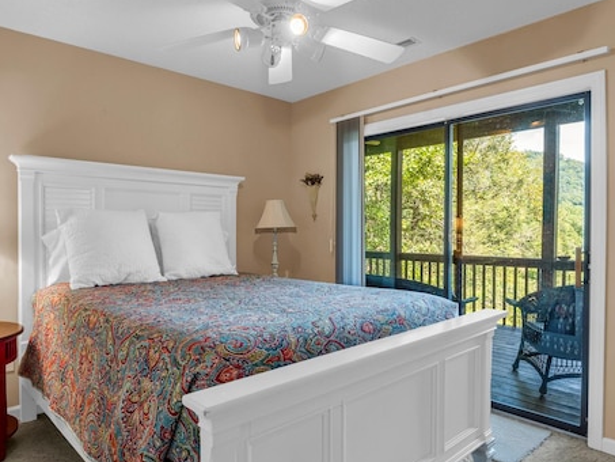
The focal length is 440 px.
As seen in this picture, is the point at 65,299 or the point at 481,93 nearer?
the point at 65,299

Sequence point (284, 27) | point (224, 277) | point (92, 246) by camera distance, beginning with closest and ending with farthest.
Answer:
point (284, 27)
point (92, 246)
point (224, 277)

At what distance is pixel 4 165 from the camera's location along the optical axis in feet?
9.00

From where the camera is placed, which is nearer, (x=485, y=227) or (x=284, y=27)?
(x=284, y=27)

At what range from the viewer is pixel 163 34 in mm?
2900

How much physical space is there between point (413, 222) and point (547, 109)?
3.97 ft

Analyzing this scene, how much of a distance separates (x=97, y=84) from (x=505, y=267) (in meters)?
3.17

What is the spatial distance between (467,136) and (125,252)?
248cm

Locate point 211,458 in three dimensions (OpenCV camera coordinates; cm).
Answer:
(-24, 57, 109)

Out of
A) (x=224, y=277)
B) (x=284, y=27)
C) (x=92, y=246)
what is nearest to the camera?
(x=284, y=27)

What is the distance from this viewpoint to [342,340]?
1.67 m

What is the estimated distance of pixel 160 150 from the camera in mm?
3519

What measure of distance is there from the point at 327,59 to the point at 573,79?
1.62 m

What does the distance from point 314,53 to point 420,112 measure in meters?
1.46

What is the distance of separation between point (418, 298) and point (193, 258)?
160 centimetres

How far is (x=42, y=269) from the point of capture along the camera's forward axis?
2.82 metres

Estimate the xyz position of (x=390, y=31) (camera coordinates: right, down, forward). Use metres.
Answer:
(0.53, -1.28, 2.91)

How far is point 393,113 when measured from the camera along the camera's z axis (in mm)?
3608

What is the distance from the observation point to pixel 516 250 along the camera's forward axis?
304 cm

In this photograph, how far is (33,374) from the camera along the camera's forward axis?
2486 mm

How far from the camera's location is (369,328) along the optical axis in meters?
1.80

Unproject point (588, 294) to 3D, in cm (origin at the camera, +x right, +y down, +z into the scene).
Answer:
(164, 37, 264)
